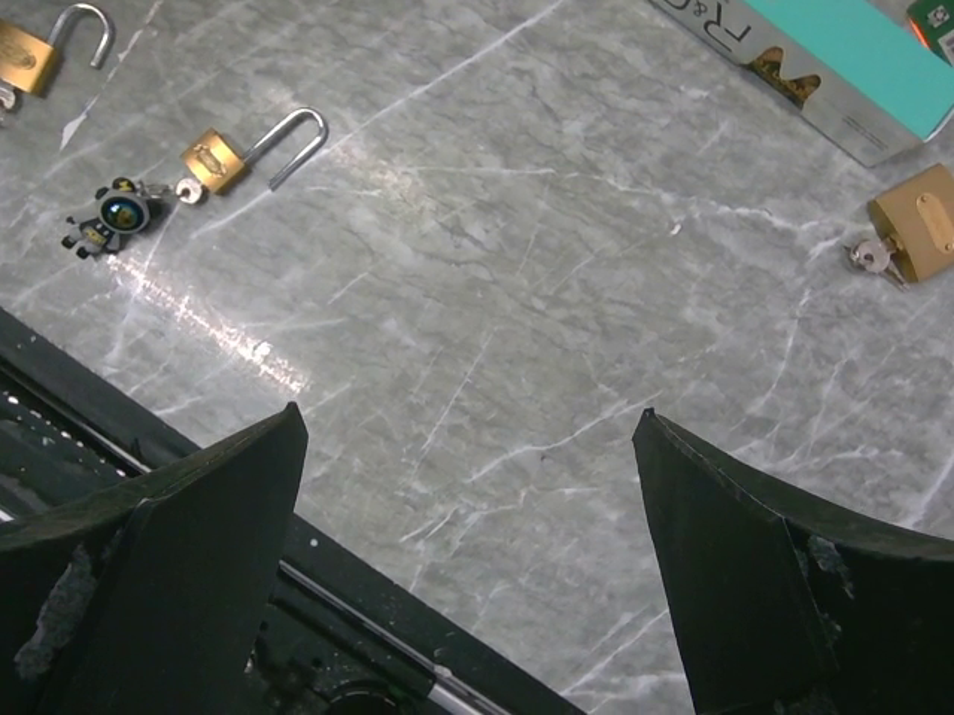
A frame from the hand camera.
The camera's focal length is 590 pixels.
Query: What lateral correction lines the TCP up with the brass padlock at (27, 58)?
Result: 26.9 cm to the left
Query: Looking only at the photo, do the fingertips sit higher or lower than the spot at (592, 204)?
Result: lower
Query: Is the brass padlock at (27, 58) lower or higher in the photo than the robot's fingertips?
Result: higher
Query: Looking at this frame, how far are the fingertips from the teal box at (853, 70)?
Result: 30.7 cm
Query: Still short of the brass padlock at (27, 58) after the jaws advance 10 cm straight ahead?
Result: yes
